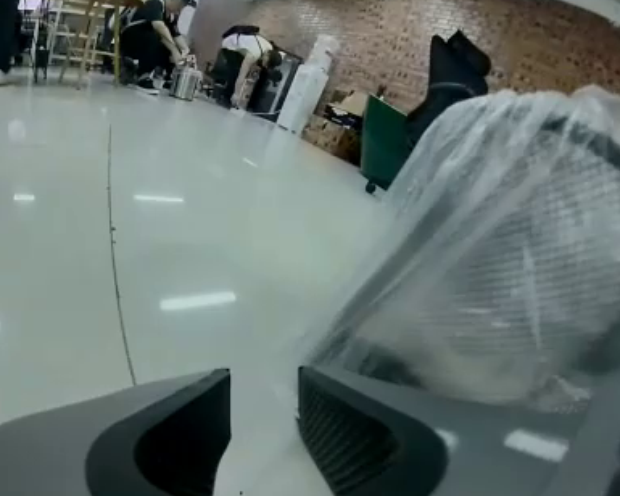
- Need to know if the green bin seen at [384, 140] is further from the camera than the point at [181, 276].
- Yes.
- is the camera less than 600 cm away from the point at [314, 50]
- Yes.
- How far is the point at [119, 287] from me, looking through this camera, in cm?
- 22.1 cm.
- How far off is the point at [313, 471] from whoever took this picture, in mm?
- 169 mm.
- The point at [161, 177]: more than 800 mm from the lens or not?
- No.
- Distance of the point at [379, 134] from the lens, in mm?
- 1875 mm.
